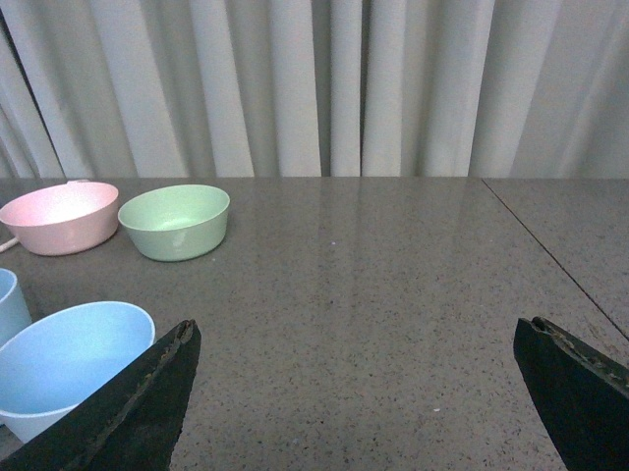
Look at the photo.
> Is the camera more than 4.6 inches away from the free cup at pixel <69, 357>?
yep
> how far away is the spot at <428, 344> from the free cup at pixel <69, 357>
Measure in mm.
Close to 250 millimeters.
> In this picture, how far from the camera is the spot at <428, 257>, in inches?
Maybe 16.5 inches.
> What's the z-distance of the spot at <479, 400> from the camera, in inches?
The depth is 10.4 inches.
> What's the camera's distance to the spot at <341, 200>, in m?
About 0.550 meters.
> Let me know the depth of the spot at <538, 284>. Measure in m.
Around 0.378 meters.
